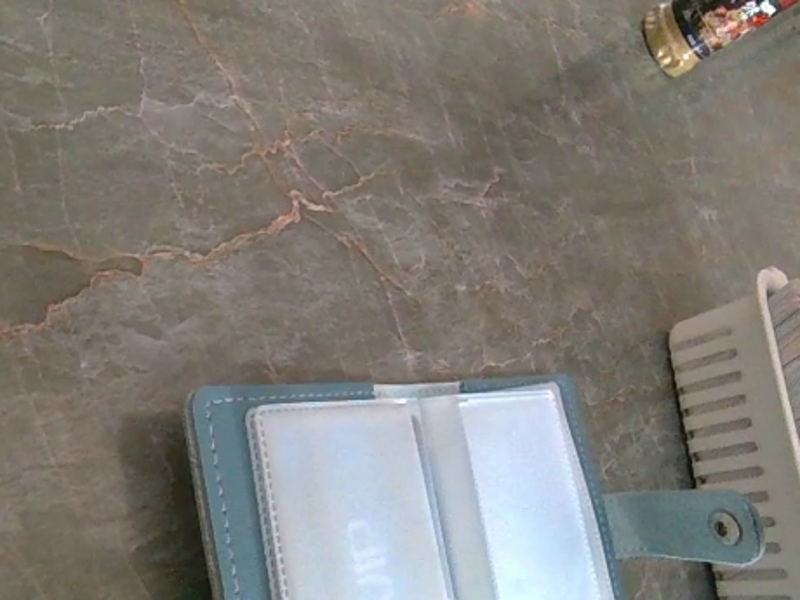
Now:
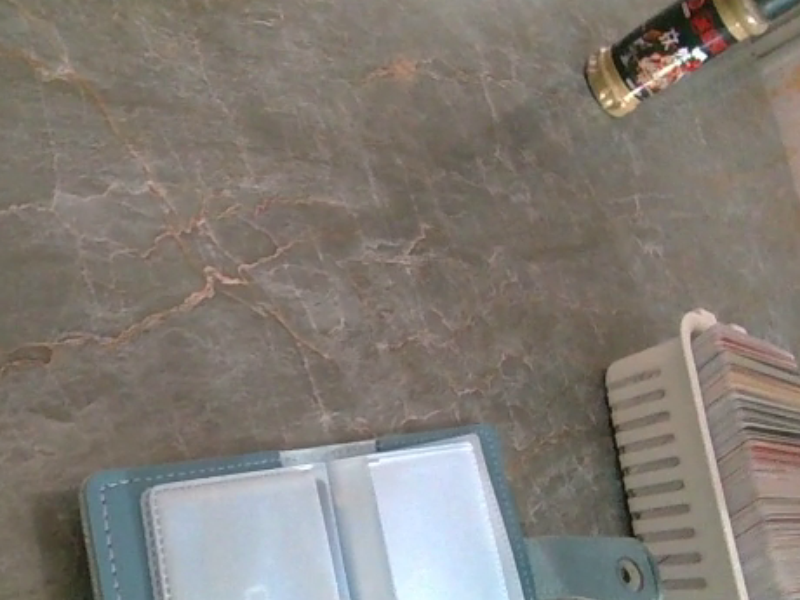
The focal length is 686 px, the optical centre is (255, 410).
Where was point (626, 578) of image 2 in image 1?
[722, 531]
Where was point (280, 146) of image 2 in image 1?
[360, 73]
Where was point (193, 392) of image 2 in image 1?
[283, 319]
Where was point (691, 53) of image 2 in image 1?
[759, 6]
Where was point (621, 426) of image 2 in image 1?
[686, 389]
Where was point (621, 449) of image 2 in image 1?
[686, 412]
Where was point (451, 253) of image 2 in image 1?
[523, 199]
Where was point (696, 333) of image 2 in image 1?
[771, 290]
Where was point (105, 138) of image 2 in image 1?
[190, 46]
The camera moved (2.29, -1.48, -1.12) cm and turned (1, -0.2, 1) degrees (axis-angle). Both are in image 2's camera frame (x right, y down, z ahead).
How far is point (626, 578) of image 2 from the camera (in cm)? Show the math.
In image 1: (722, 531)
Lens distortion: small
Without the rotation = (722, 531) rotated by (-1, 0.2, -1) degrees = (729, 535)
Disparity in x = 729 - 626 = 103 px
Pixels from centre = 729 - 255 = 474 px
Depth = (focal length * move right - pixels from centre * move ahead) / disparity = (686 * 2.29 - 474 * (-1.12)) / 103 = (1570.94 - (-530.88)) / 103 = 2101.82 / 103 = 20.4 cm
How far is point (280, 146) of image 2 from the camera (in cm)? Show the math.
In image 1: (360, 73)
Lens distortion: small
Without the rotation = (360, 73) rotated by (-1, 0.2, -1) degrees = (356, 86)
Disparity in x = 356 - 280 = 76 px
Pixels from centre = 356 - 255 = 101 px
Depth = (focal length * move right - pixels from centre * move ahead) / disparity = (686 * 2.29 - 101 * (-1.12)) / 76 = (1570.94 - (-113.12)) / 76 = 1684.06 / 76 = 22.2 cm
